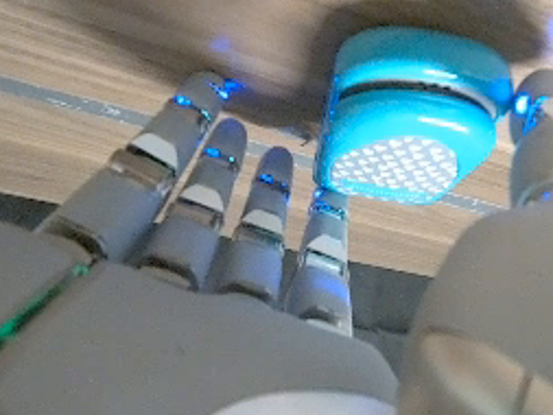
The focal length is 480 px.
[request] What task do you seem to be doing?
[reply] Grasping or handling an object
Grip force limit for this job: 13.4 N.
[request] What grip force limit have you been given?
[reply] The grip force limit is 13.4 N.
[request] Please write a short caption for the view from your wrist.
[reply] A robotic hand with glowing blue lights reaches around a glossy blue object.
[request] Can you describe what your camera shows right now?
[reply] A grey robotic hand with small blue lights on its fingers is next to a shiny bright blue, rounded object with a white patterned patch, in front of a wood-grain surface.
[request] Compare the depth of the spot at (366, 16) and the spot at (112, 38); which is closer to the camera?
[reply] The spot at (366, 16).
